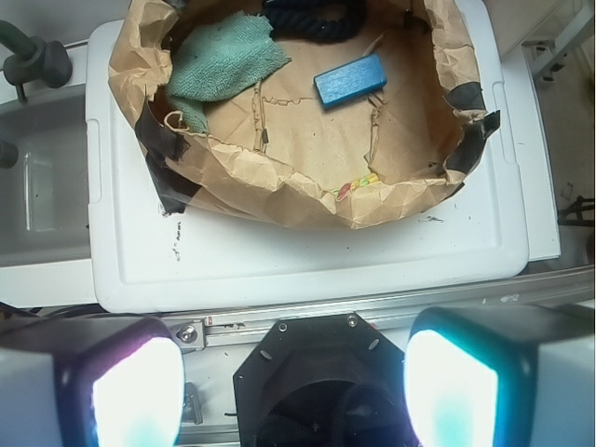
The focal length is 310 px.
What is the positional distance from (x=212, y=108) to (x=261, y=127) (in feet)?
0.148

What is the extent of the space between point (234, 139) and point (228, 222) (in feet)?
0.228

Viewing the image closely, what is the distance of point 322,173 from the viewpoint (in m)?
0.254

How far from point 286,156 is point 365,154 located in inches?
2.62

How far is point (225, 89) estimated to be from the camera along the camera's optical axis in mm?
253

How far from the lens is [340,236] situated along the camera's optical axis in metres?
0.261

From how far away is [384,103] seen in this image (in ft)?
0.851

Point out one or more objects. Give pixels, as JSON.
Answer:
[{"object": "white lid", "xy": [307, 256]}, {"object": "blue block", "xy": [351, 80]}]

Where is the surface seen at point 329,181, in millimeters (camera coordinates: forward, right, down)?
(253, 38, -39)

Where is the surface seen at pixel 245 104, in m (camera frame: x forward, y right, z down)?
(0.259, -0.032, -0.105)

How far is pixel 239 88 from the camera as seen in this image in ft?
0.841

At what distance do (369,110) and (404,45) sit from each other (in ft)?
0.215

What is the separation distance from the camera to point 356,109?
25.9 centimetres

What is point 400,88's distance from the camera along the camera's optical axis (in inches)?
10.14

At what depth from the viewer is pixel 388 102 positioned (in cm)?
26.1
